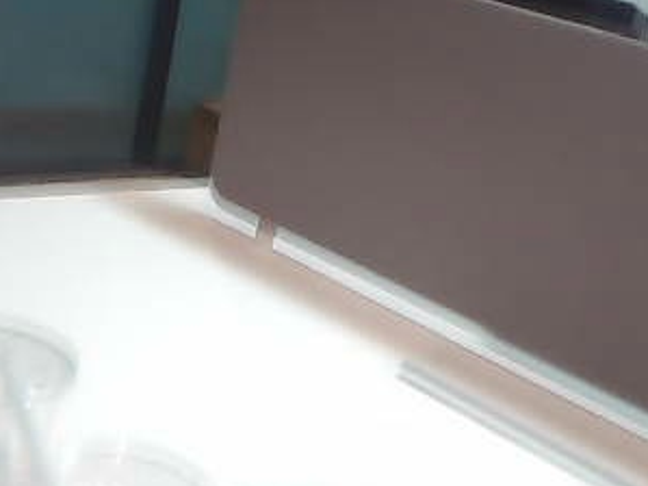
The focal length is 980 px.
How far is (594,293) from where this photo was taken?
920 millimetres

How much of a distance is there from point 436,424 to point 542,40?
370 millimetres

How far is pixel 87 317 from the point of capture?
89.5cm

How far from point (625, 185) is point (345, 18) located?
35.8 centimetres

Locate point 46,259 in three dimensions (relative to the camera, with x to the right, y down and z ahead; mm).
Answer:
(-277, 17, 1009)

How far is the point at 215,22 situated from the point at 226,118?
8.730 ft

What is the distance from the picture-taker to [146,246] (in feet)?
3.629

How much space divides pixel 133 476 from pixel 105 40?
3192mm

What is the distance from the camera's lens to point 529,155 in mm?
942

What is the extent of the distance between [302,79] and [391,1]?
0.145m

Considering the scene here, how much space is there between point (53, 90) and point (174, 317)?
2.673 meters

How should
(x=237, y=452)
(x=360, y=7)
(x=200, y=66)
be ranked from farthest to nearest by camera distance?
(x=200, y=66) > (x=360, y=7) > (x=237, y=452)

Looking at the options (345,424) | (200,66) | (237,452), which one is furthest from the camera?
(200,66)

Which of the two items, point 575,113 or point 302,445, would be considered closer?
point 302,445

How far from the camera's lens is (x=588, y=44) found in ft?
2.922

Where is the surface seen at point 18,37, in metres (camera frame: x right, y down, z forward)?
(-0.972, -0.652, 3.269)

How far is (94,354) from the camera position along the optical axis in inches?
32.80

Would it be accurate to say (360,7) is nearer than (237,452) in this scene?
No

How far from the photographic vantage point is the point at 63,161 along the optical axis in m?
3.564

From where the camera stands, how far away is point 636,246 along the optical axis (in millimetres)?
885

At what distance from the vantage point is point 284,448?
0.751m

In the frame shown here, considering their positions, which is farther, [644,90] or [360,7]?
[360,7]

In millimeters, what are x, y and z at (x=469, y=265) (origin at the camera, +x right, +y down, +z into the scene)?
(150, 23, 1007)
